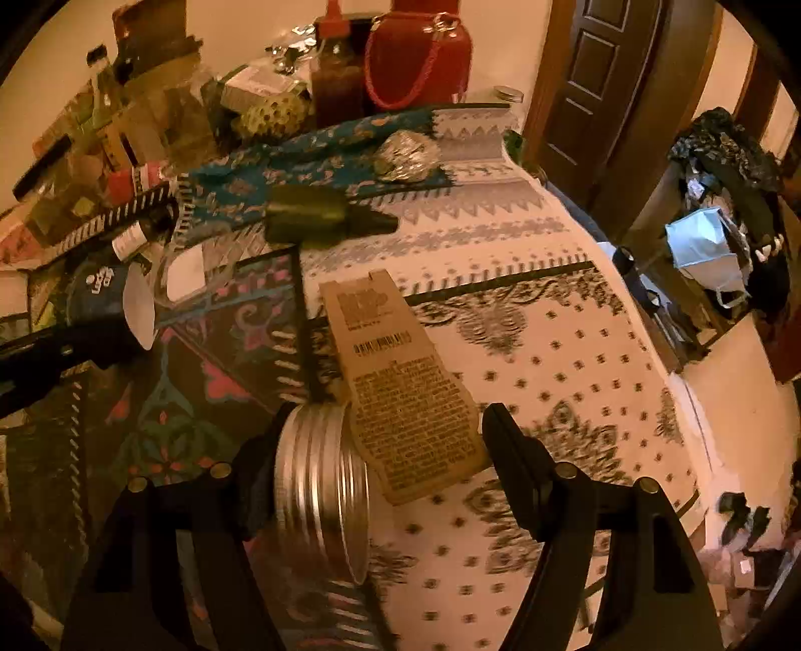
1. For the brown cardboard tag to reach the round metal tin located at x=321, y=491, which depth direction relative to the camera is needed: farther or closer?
closer
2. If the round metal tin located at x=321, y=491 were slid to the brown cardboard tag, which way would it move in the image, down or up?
up
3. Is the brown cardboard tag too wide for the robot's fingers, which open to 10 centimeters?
no
